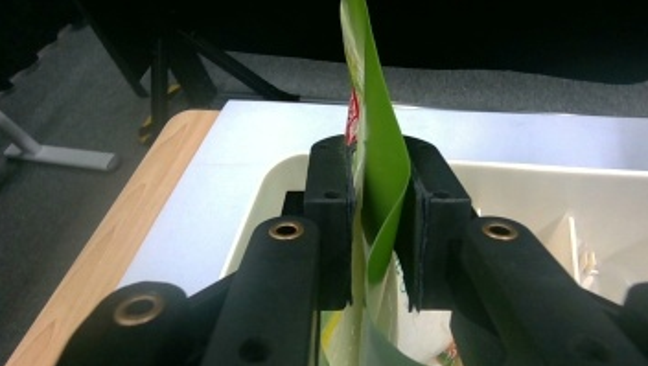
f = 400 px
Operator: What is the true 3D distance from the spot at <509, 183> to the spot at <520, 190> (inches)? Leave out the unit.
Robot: 0.3
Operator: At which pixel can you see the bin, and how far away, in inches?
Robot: <619, 210>, 7.8 inches
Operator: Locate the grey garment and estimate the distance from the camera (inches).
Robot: No grey garment in view.
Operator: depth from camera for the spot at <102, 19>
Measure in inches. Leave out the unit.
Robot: 44.3
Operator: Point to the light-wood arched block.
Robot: Not in frame.
